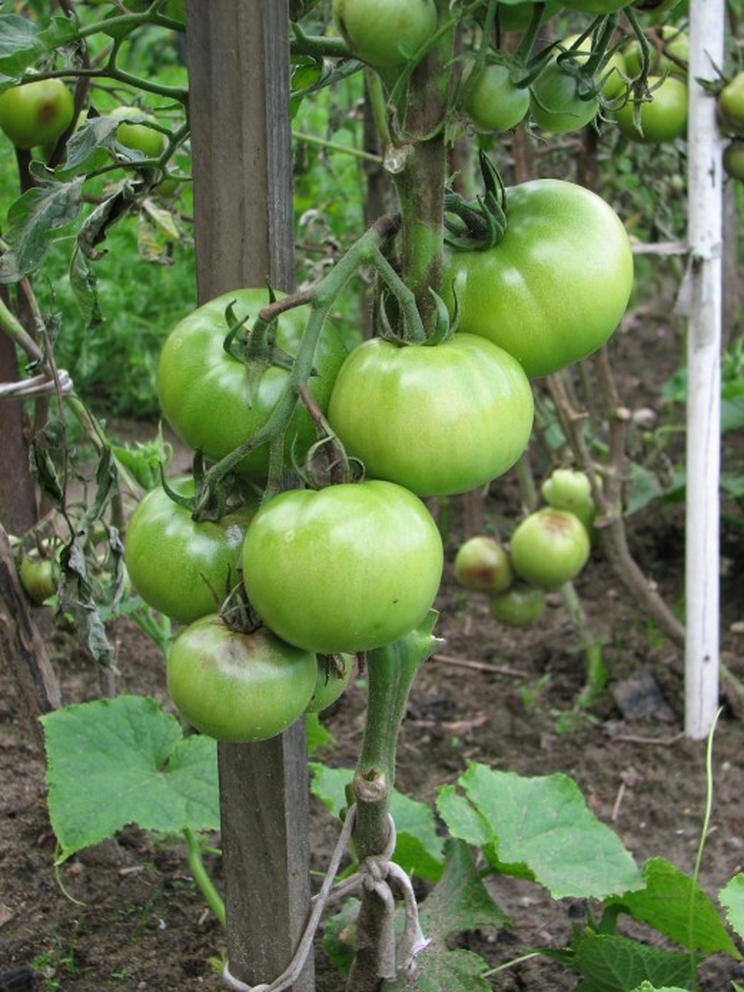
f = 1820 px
Q: How far does the tomato calyx at column 478, row 214 lie from the point of view of this shot? Answer in a sentence.
A: The tomato calyx at column 478, row 214 sits about 61.6 cm away.
Q: How far does the unripe tomato at column 432, row 412 lie from the point of view of this shot? Answer in a sentence.
A: The unripe tomato at column 432, row 412 sits about 57.0 cm away.
Q: How far does the tomato cluster at column 532, row 551 lie from the point of view of this shot? Answer in a sentence.
A: The tomato cluster at column 532, row 551 sits about 113.1 cm away.
